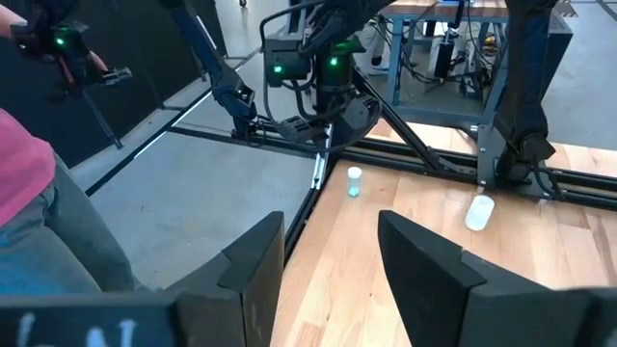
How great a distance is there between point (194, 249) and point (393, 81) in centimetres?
163.0

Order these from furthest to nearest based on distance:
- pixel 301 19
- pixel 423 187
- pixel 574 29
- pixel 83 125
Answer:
1. pixel 574 29
2. pixel 83 125
3. pixel 423 187
4. pixel 301 19

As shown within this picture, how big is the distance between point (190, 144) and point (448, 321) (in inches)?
97.83

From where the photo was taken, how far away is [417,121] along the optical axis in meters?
2.095

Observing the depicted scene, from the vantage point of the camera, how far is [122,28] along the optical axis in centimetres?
230.1

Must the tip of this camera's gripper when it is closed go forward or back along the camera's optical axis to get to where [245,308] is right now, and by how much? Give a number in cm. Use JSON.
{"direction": "back", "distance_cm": 5.0}

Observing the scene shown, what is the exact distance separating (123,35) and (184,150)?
995 mm

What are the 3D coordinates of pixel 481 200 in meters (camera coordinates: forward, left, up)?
(0.528, -0.297, -0.050)

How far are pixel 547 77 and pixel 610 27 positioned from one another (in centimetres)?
230.7

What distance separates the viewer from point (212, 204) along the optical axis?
185.1 cm

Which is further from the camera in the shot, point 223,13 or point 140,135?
point 223,13

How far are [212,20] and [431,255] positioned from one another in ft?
12.213

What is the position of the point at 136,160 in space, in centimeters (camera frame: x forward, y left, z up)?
(225.8, 124.8, 7.6)

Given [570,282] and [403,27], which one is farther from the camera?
[403,27]

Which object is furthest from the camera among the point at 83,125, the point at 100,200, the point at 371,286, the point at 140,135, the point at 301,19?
the point at 140,135

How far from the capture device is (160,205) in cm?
188.4

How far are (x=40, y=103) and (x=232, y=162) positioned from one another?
120.9 cm

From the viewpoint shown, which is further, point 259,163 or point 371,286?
point 259,163

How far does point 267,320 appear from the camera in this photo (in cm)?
7.8

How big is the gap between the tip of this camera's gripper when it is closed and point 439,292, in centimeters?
4.4

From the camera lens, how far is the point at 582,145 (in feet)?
6.534

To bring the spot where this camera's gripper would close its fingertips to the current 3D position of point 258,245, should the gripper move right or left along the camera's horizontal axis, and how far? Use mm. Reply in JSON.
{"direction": "left", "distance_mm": 22}

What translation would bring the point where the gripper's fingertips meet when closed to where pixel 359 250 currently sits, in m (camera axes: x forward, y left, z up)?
(0.434, -0.080, -0.120)

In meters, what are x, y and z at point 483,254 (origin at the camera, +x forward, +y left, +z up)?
(0.516, -0.294, -0.140)

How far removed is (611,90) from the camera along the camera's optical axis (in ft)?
8.029

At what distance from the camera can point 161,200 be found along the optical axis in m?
1.920

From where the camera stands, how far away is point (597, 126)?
6.966 ft
